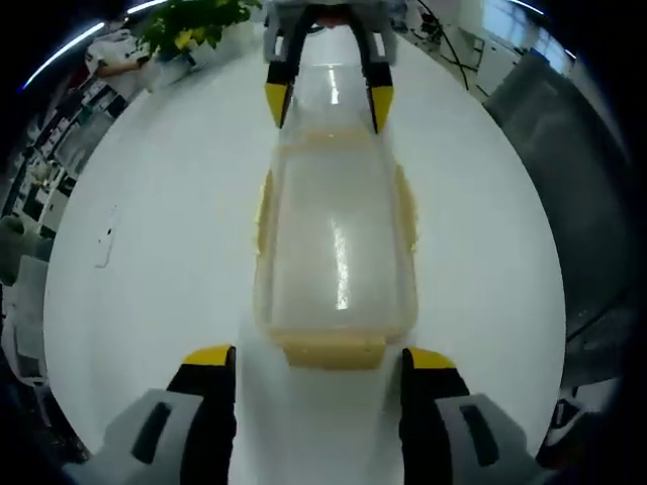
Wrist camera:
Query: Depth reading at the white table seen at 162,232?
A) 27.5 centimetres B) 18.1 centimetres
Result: B)
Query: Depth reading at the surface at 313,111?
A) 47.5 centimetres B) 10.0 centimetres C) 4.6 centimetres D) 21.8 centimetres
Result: D)
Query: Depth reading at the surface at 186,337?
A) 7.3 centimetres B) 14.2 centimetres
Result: B)
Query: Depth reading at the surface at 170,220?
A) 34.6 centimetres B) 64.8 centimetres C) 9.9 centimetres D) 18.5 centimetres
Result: D)
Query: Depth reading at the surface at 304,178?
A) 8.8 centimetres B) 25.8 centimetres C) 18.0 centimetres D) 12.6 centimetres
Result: C)
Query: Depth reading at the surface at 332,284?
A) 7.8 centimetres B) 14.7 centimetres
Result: B)
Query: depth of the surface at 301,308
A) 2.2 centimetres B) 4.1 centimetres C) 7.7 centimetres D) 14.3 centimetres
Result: D)
